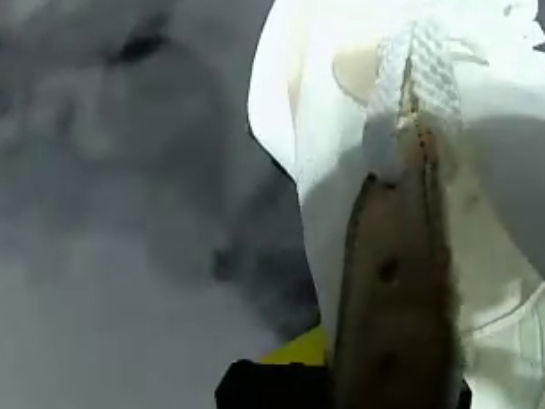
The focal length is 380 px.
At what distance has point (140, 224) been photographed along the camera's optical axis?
22.6 cm

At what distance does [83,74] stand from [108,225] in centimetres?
11.2

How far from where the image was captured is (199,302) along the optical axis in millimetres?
216

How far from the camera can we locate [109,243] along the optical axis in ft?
0.755

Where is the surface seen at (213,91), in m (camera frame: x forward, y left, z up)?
(0.220, 0.037, 0.066)

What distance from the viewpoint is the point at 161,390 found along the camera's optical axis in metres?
0.220

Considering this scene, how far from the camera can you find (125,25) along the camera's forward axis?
23.8cm

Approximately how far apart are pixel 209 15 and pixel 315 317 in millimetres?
197

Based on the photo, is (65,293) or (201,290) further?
(65,293)

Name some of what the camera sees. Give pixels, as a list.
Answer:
- shoe (340, 47)

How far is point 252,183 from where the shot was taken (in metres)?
0.212

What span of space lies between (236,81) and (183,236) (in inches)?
3.78

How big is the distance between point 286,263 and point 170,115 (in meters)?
0.114

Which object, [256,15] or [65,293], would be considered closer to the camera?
[256,15]

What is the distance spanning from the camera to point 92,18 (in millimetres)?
245

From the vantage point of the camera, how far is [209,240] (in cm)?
21.6

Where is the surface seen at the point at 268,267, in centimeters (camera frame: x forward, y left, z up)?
(20.9, 0.3, -3.4)
